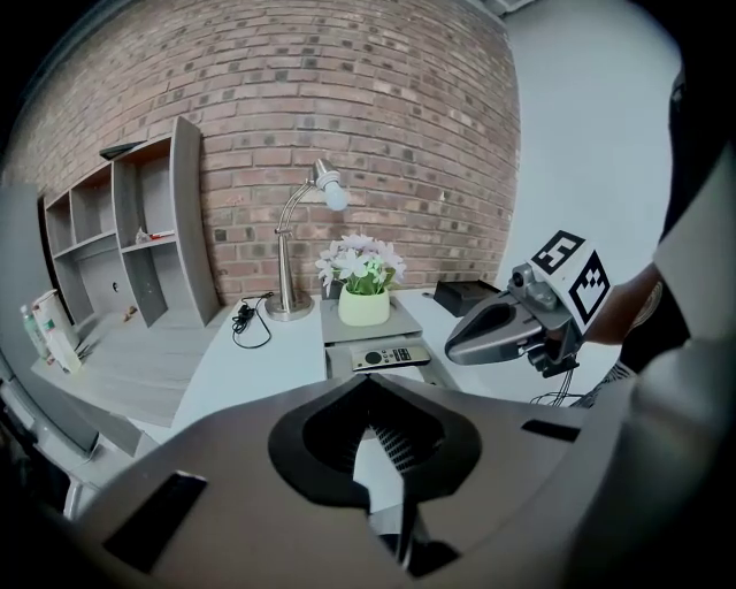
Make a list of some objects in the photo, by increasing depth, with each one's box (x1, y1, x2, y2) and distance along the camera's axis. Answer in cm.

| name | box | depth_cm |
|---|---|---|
| potted white flower | [315, 235, 406, 327] | 31.8 |
| remote control | [352, 346, 430, 372] | 35.2 |
| black cable | [232, 292, 274, 350] | 45.2 |
| silver desk lamp | [266, 159, 347, 321] | 50.8 |
| black box | [434, 281, 500, 318] | 54.7 |

